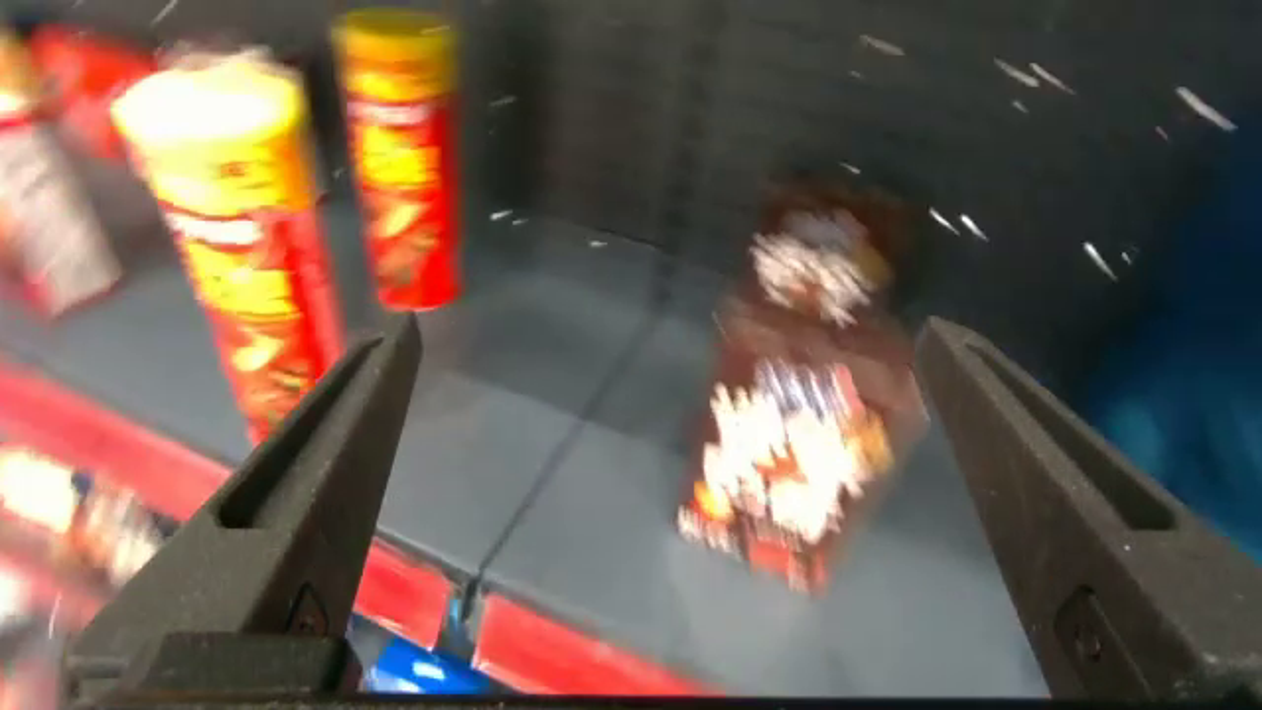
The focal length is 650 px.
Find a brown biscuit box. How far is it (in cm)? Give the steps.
Pixel: (813, 421)
Edges: (703, 422), (894, 462)
Size in the image = sqrt((894 - 703)**2 + (462 - 422)**2) = 195 px
Real size ~ 9.0 cm
Depth = focal length * real size / size in the image = 650 * 9.0 / 195 = 30.0 cm
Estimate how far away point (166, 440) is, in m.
0.39
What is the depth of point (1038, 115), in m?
0.37
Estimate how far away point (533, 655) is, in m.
0.34
